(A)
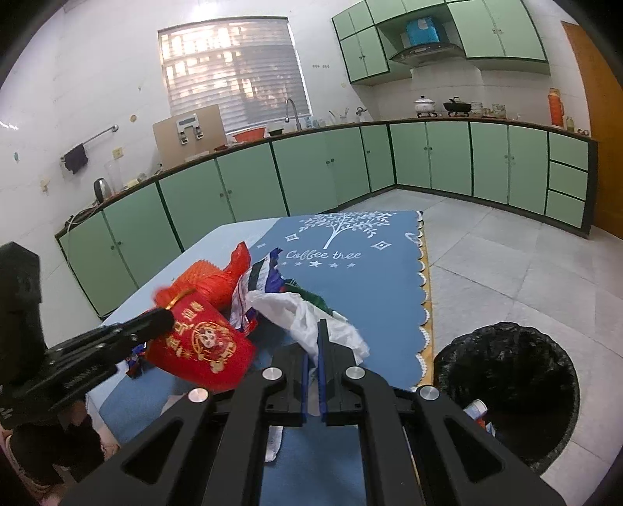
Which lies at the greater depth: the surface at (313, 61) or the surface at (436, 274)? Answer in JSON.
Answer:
{"estimate": "surface at (313, 61)"}
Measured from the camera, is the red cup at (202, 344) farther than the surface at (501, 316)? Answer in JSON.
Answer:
{"estimate": false}
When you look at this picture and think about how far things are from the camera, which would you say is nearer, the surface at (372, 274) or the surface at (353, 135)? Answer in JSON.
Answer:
{"estimate": "surface at (372, 274)"}
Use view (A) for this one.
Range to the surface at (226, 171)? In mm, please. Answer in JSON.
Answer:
{"estimate_mm": 1526}
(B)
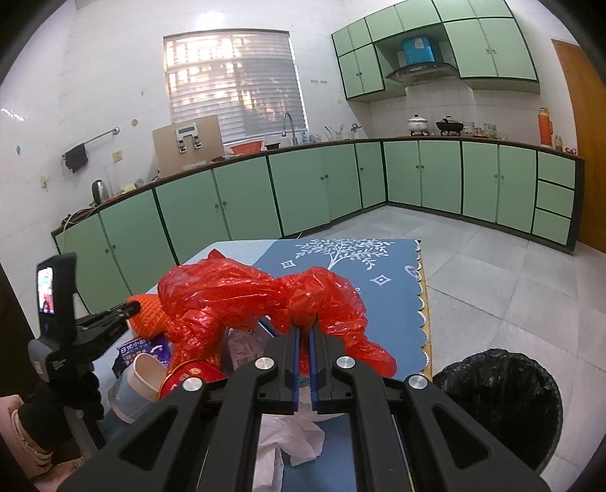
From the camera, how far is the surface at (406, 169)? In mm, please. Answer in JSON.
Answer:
{"estimate_mm": 2129}
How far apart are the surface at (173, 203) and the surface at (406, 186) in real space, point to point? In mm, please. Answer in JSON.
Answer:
{"estimate_mm": 2181}
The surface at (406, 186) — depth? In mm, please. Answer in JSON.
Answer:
{"estimate_mm": 2223}
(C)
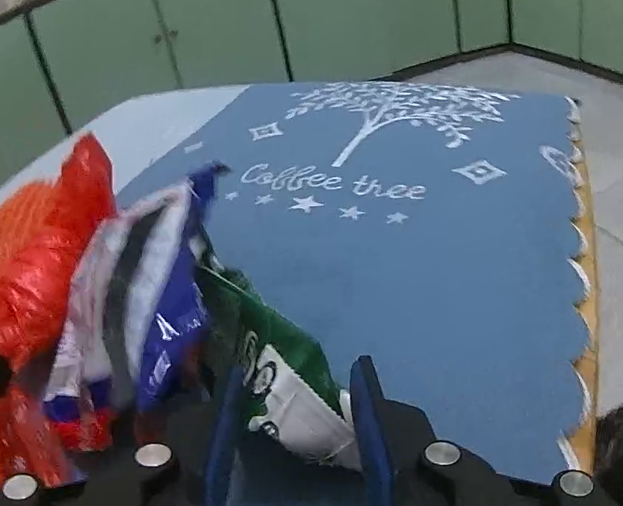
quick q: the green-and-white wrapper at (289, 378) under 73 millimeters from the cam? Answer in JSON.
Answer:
{"estimate": false}
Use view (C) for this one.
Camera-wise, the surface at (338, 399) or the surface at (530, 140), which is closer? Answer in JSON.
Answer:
{"estimate": "surface at (338, 399)"}
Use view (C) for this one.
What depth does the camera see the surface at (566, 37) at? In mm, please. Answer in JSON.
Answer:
{"estimate_mm": 1827}
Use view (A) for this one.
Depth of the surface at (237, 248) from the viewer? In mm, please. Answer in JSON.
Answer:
{"estimate_mm": 334}
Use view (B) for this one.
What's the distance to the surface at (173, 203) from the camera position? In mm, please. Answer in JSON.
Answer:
{"estimate_mm": 1401}
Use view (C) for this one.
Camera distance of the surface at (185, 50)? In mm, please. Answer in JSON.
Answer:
{"estimate_mm": 1480}
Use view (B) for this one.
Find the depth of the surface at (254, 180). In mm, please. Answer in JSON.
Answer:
{"estimate_mm": 1669}
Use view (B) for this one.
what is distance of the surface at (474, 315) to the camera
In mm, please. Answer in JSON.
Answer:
{"estimate_mm": 831}
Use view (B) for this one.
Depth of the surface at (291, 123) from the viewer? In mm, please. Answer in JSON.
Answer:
{"estimate_mm": 2121}
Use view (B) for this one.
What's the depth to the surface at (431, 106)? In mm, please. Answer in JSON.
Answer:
{"estimate_mm": 1941}
